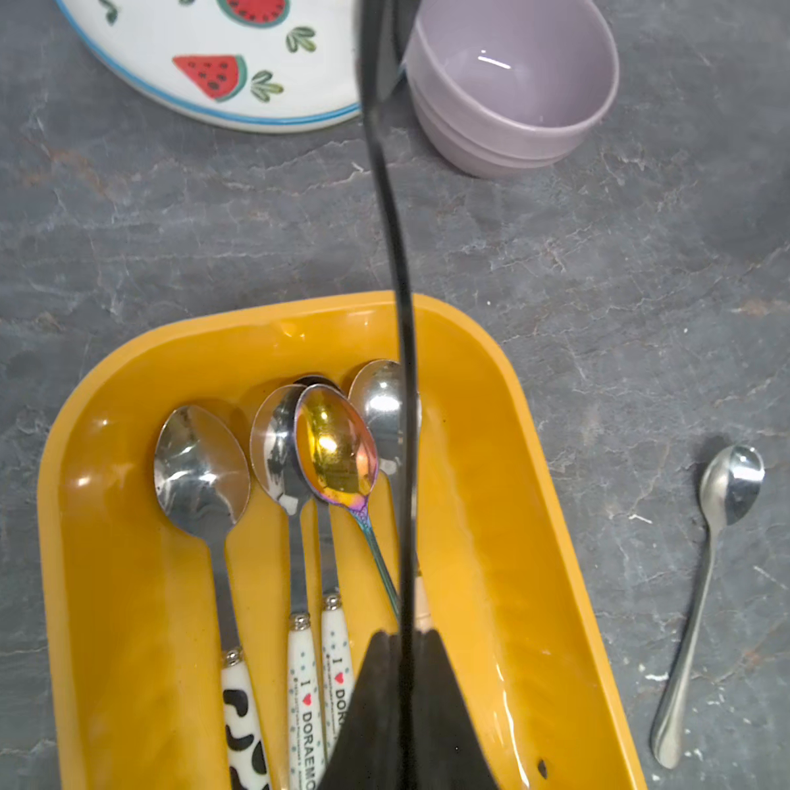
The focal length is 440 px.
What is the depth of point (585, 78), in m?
0.25
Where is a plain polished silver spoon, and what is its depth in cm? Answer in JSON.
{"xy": [734, 473], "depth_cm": 25.7}
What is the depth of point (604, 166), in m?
0.31
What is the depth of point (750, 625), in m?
0.25
